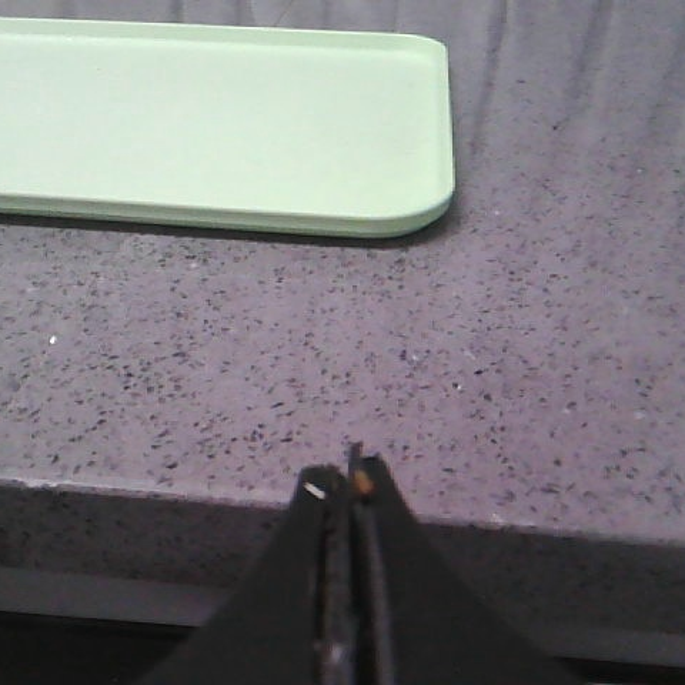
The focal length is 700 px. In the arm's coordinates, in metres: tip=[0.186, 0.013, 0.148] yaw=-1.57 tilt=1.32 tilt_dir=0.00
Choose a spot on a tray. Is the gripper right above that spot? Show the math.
Tray: at (227, 127)
Going straight down, the gripper lands at: (354, 661)
Gap right in the image ≈ -0.057 m
Gap up in the image ≈ 0.275 m
Image right, in the arm's axes = (cos(yaw), sin(yaw)) = (cos(-1.57), sin(-1.57)) = (0.001, -1.000)
Image up, in the arm's axes = (-sin(yaw), cos(yaw)) = (1.000, 0.001)
Move = gap right × image right + gap up × image up = -0.057 × (0.001, -1.000) + 0.275 × (1.000, 0.001) = (0.275, 0.057) m
Goal = tip + move = (0.186, 0.013) + (0.275, 0.057) = (0.461, 0.070) m
Length of the move = √(0.275² + 0.057²) = 0.281 m
Lined up (within 0.02 m)? 0.281 ≥ 0.02, so no
